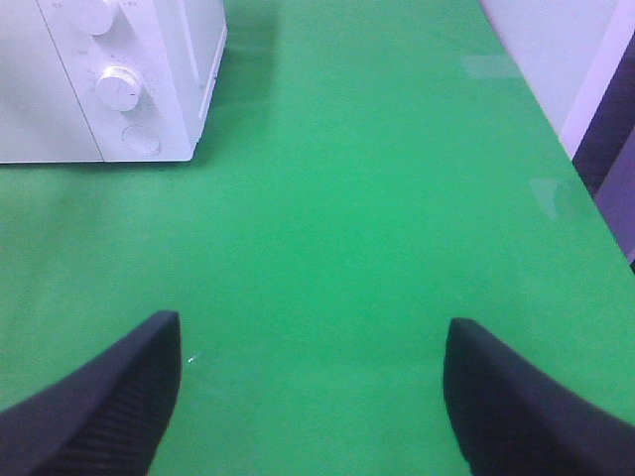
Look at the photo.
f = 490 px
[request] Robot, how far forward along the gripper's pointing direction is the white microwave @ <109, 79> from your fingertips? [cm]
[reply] Around 34.9 cm to go.
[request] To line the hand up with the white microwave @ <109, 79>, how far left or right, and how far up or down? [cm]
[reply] Correction is 17.3 cm left and 3.1 cm up.
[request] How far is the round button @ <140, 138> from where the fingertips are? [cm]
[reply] Close to 42.6 cm.
